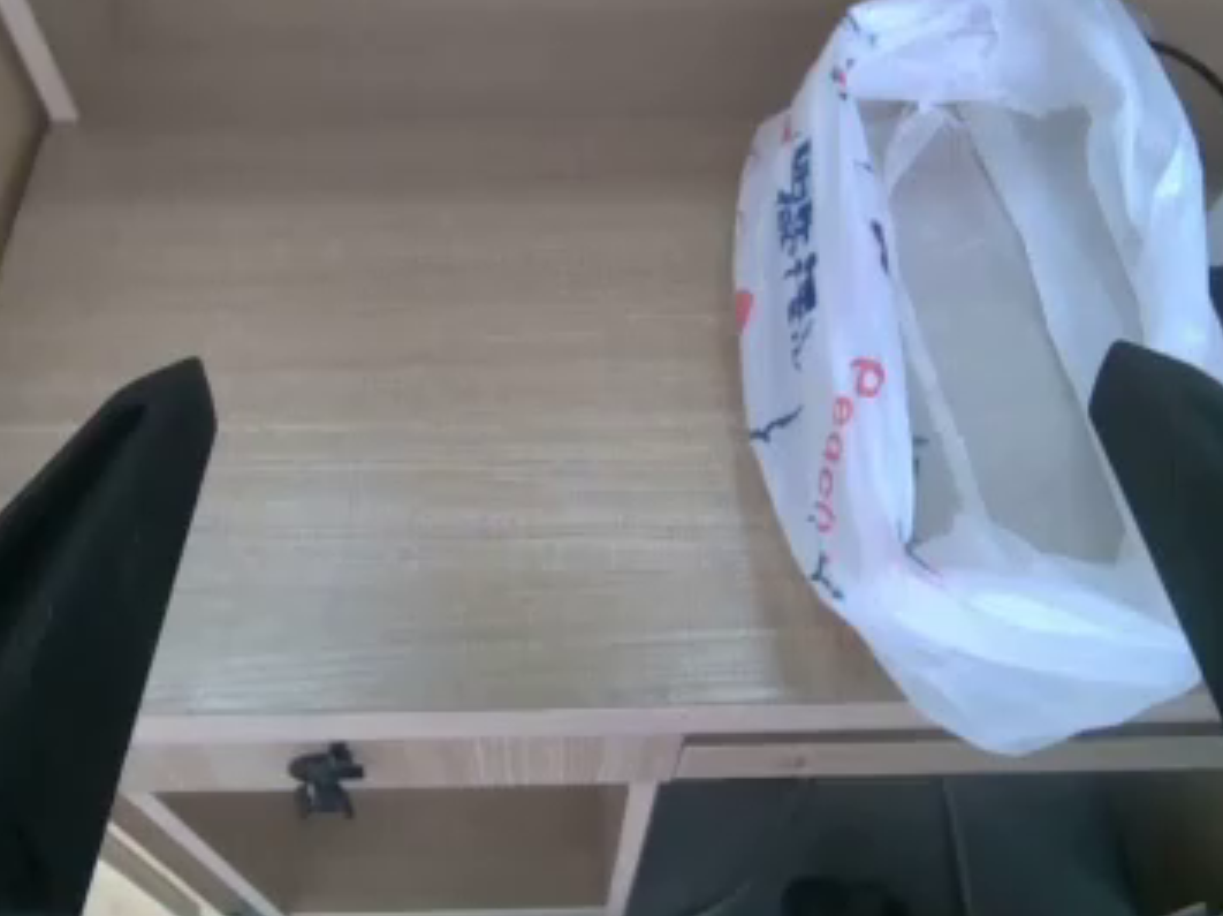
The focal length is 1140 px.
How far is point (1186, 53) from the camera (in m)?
0.65
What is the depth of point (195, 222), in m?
0.57
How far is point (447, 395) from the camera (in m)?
0.51
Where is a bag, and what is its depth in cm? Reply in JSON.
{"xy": [969, 212], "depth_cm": 56.5}
